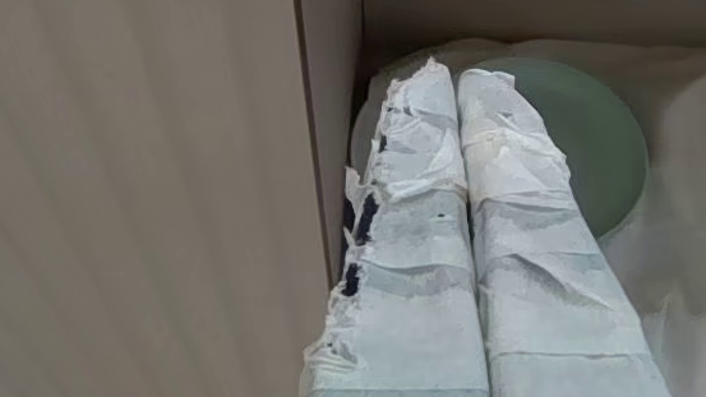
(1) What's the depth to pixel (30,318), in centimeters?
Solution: 60.4 centimeters
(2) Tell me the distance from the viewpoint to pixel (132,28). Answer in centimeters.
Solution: 36.7 centimeters
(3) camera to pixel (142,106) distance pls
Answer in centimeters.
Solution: 40.8 centimeters
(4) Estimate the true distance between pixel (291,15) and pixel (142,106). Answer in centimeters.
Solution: 10.0 centimeters
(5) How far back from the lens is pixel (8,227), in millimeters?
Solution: 509 millimeters
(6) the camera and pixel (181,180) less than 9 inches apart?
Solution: no
